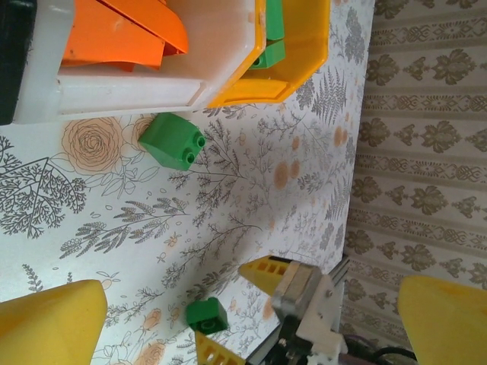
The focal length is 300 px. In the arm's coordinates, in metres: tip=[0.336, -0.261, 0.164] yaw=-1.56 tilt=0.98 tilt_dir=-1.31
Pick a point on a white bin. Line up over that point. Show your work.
White bin: at (129, 87)
Where the gripper would land: (48, 209)
Error right in the picture ~ 0.032 m
Error up in the picture ~ 0.070 m
Picture right, in the arm's axes = (cos(yaw), sin(yaw)) = (cos(-1.56), sin(-1.56)) = (0.011, -1.000)
Picture up, in the arm's axes = (-sin(yaw), cos(yaw)) = (1.000, 0.011)
Move = error right * picture right + error up * picture up = 0.032 * (0.011, -1.000) + 0.070 * (1.000, 0.011) = (0.070, -0.031) m
Goal = tip + move = (0.336, -0.261) + (0.070, -0.031) = (0.406, -0.292) m
Length of the move = sqrt(0.070**2 + (-0.031)**2) = 0.077 m
Already lined up (within 0.02 m)? 0.077 >= 0.02, so no
